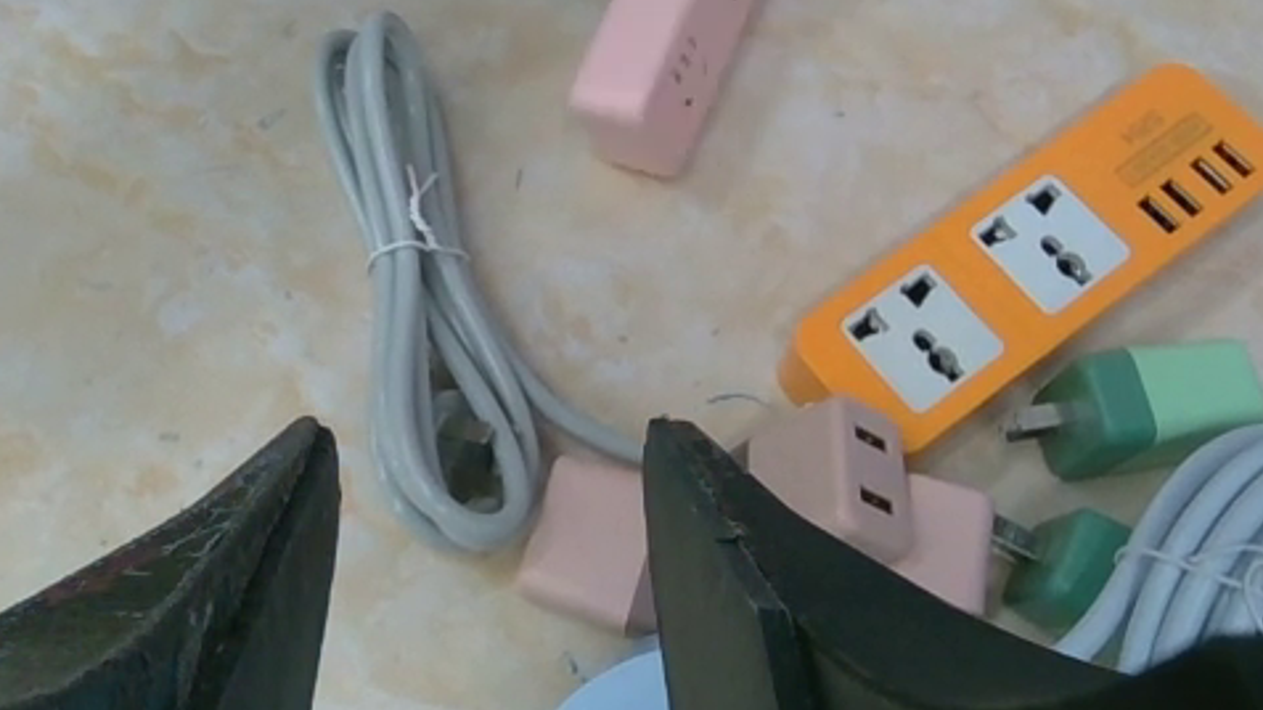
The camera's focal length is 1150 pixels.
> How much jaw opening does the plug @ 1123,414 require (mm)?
32 millimeters
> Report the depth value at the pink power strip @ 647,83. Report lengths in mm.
342 millimeters
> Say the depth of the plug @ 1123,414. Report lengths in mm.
298 millimeters
